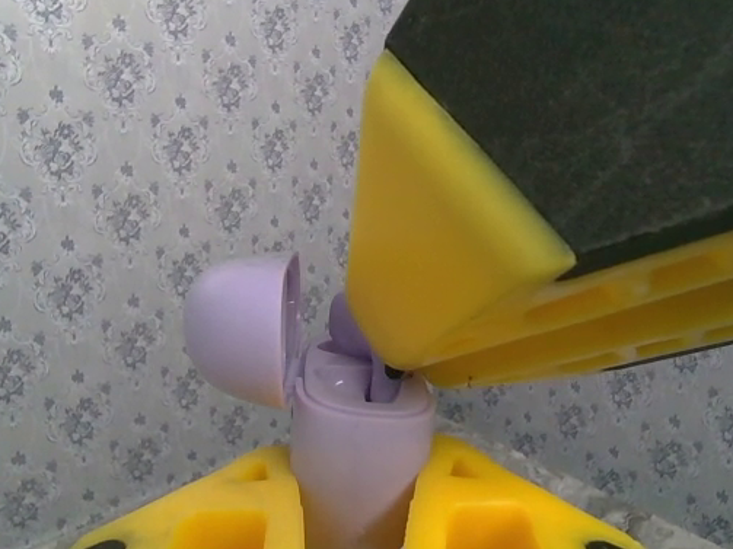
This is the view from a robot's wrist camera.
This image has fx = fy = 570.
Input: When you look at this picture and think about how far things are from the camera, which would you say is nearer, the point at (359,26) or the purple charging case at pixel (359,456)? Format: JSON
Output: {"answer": "purple charging case at pixel (359,456)"}
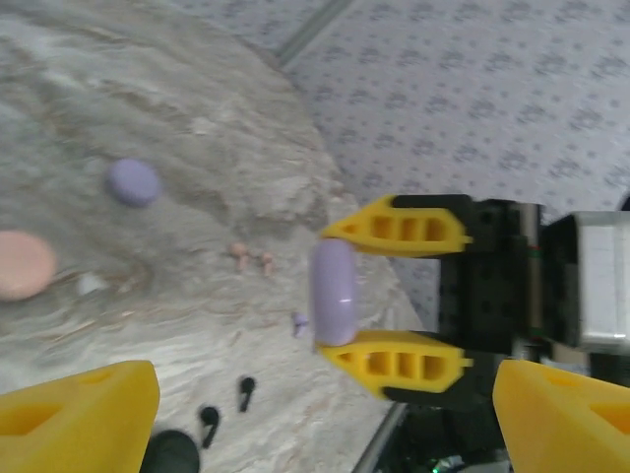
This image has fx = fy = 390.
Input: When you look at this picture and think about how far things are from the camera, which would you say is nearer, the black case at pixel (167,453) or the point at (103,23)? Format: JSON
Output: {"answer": "black case at pixel (167,453)"}
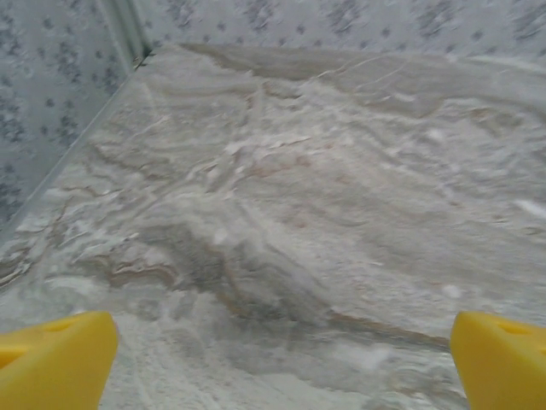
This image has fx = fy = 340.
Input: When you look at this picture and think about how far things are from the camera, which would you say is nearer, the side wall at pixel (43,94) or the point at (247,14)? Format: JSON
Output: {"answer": "side wall at pixel (43,94)"}
